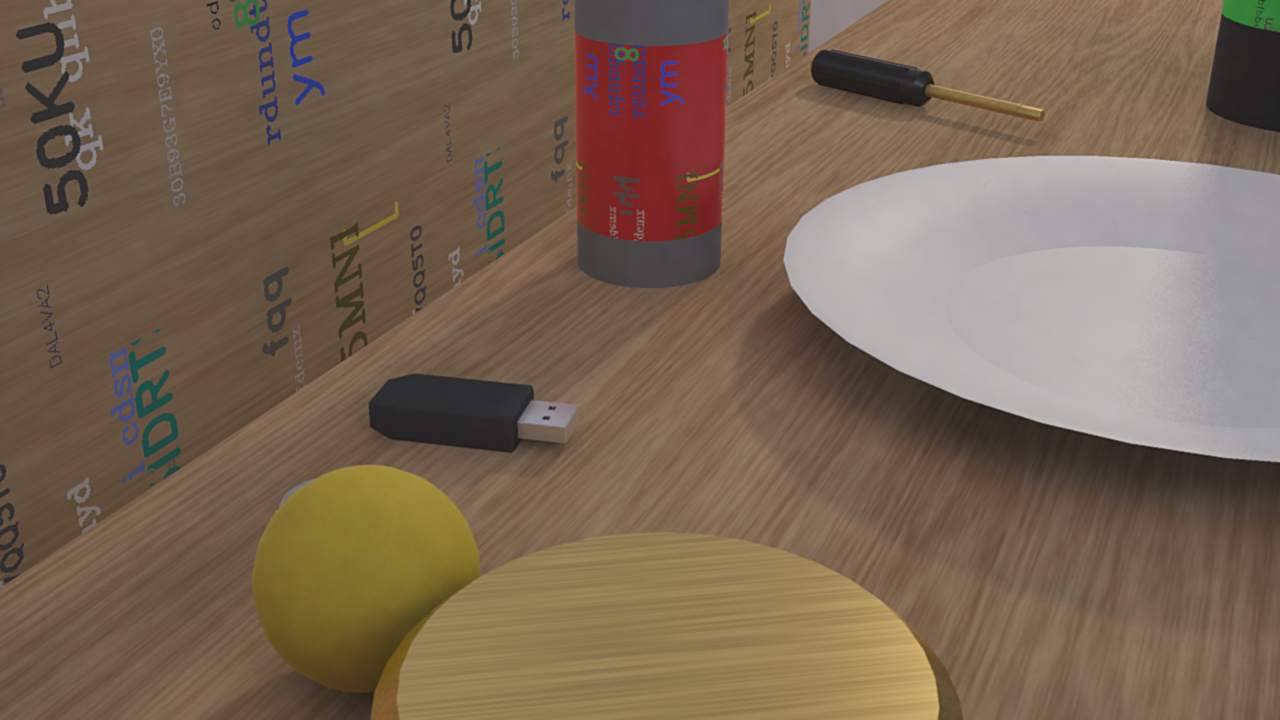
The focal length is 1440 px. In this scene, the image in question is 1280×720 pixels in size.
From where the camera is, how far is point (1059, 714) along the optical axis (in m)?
0.25

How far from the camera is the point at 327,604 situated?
23.6cm

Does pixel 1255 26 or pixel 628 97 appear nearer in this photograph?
pixel 628 97

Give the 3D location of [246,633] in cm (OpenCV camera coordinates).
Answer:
(-7.5, 5.2, 27.4)

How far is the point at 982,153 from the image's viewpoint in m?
0.56

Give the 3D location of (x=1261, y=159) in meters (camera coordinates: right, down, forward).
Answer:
(0.240, -0.077, 0.557)

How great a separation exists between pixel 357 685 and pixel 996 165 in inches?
12.44

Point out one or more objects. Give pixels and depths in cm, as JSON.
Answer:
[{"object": "ball", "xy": [357, 571], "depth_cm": 23.7}, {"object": "USB stick", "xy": [467, 413], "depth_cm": 33.7}]

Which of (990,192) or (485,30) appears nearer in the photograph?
(990,192)

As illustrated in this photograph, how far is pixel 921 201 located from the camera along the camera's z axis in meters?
0.46

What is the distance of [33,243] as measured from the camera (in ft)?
1.85

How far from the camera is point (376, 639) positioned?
23.8 centimetres

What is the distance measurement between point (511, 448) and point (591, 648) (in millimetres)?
129

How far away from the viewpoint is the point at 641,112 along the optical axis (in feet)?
1.35

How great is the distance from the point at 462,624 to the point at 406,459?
123 millimetres

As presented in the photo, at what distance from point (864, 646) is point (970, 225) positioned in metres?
0.27

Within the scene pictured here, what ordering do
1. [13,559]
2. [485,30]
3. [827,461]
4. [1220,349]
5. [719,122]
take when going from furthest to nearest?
1. [485,30]
2. [13,559]
3. [719,122]
4. [1220,349]
5. [827,461]

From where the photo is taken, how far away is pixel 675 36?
40.2cm
